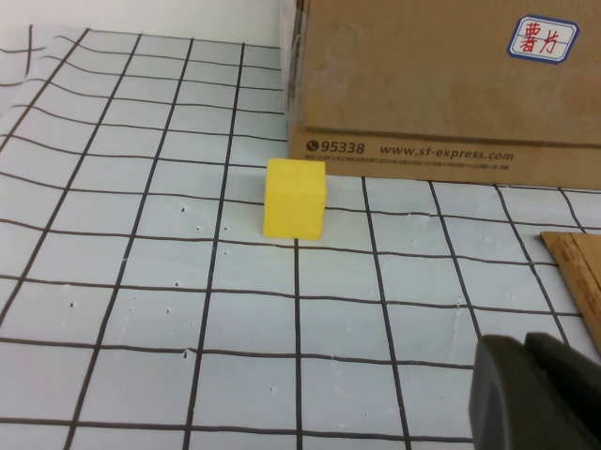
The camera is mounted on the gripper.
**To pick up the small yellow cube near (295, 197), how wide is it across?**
3.6 cm

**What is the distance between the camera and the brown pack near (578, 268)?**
33.5 cm

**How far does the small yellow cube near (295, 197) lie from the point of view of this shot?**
32.8 cm

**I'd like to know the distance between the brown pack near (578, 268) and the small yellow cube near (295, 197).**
17.1 cm

